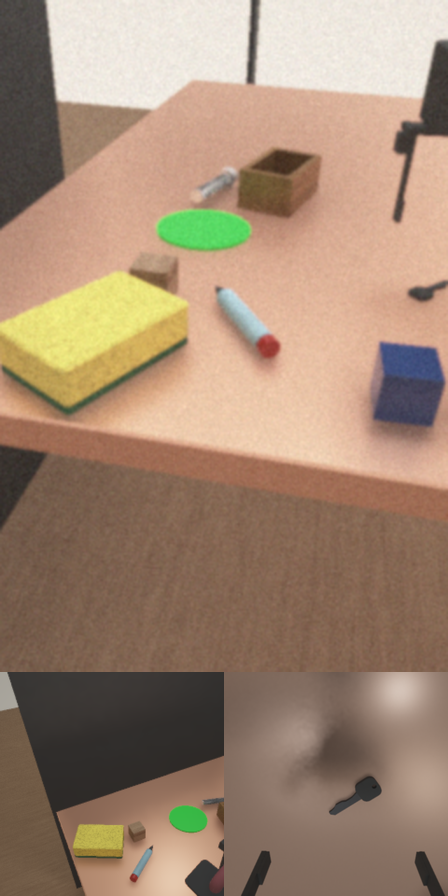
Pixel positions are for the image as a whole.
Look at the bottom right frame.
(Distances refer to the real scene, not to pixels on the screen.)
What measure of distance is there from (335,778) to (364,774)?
24mm

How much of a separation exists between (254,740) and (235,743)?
0.015 meters

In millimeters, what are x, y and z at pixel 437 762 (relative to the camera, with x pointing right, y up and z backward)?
(82, 18, -186)

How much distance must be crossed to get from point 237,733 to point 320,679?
0.249 ft

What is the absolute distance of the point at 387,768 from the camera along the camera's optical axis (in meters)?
0.189

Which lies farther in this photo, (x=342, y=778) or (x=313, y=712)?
(x=342, y=778)

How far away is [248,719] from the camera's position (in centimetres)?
17.4

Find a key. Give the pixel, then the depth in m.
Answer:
[360, 793], 0.196 m

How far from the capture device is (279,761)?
0.189 meters

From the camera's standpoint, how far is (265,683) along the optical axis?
163 millimetres

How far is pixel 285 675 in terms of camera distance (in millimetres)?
160

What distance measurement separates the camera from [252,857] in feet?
0.769

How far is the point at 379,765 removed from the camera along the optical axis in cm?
18.8

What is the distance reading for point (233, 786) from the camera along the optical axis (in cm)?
19.9

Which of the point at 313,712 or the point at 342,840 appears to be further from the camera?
the point at 342,840

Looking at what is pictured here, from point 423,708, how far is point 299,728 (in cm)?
9.3

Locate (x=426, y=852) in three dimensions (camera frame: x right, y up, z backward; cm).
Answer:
(9.0, -6.8, -22.8)
